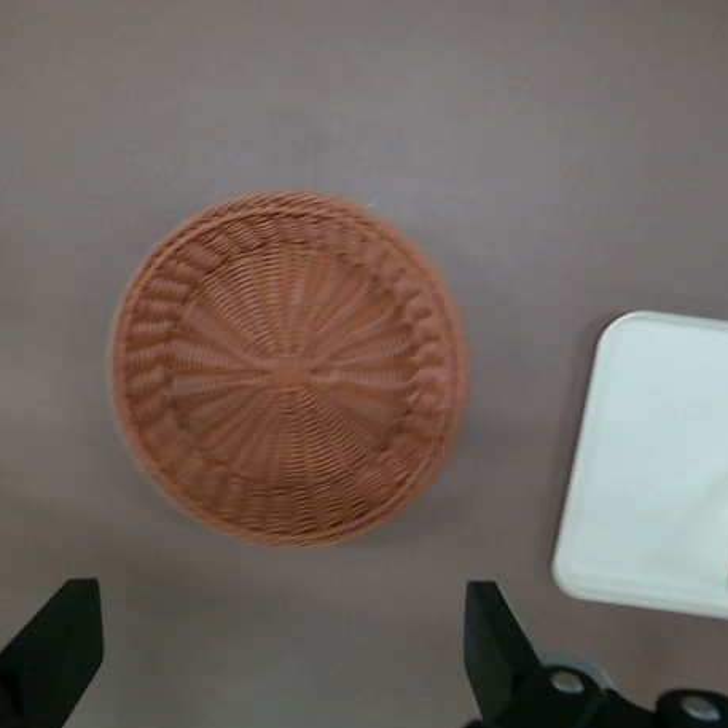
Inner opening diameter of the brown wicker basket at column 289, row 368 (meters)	0.273
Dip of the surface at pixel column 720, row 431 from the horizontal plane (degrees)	0
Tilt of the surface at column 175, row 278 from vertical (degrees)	32
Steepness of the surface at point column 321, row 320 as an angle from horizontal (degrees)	2
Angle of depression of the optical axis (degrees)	82
